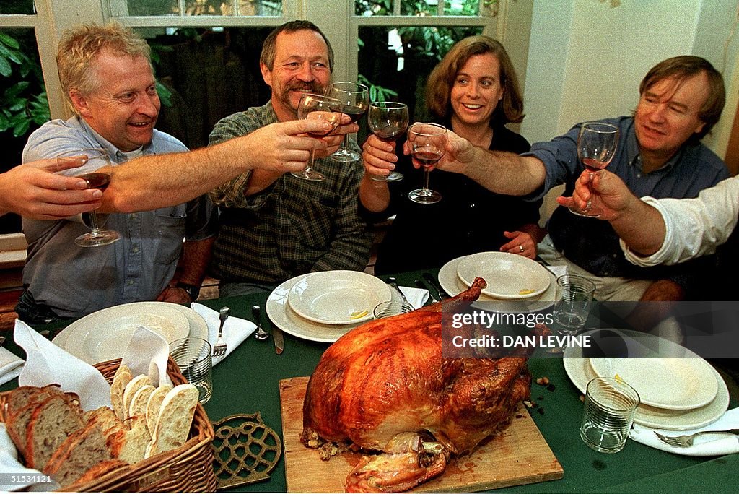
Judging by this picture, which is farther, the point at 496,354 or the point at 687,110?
the point at 687,110

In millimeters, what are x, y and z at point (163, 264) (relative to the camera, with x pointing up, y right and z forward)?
(-67, -786, 2123)

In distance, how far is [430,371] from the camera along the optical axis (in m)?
1.05

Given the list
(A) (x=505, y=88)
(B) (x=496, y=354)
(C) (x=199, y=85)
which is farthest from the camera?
(C) (x=199, y=85)

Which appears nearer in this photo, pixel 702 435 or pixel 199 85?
pixel 702 435

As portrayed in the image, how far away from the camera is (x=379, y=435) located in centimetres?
105

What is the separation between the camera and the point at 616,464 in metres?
1.08

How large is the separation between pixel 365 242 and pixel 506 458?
54.3 inches

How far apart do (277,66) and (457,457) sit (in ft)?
5.64

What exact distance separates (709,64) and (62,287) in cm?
251

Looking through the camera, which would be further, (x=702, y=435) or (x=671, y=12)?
(x=671, y=12)

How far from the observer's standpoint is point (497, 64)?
2379 mm

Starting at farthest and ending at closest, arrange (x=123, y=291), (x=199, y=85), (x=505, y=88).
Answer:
(x=199, y=85) > (x=505, y=88) > (x=123, y=291)

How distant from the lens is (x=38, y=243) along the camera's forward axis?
6.36 feet

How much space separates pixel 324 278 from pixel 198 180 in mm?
529

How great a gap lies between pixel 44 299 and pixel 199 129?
140 centimetres

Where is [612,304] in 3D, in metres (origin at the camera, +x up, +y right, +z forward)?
(-0.22, 0.92, 2.11)

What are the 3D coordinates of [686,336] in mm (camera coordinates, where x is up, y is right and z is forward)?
(-315, 1112, 1950)

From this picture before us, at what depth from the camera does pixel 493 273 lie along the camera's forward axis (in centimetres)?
177

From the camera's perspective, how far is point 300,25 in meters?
2.24

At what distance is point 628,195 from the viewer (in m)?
1.70

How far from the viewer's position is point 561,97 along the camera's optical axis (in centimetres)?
327

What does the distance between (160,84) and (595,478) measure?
2.66 m
